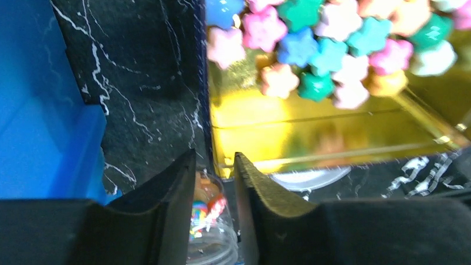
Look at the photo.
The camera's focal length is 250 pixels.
Question: Is the pointing axis of your fingers within 42 mm of the gold tin at (294,133)? Return JSON.
Answer: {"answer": false}

Question: How far does the blue bin at (40,162) sit from the gripper fingertips (millimetres)? Return JSON.
Answer: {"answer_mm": 85}

Question: The gold tin at (294,133): still ahead of the fingertips after they advance 50 mm in the direction they face? Return JSON.
Answer: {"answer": false}

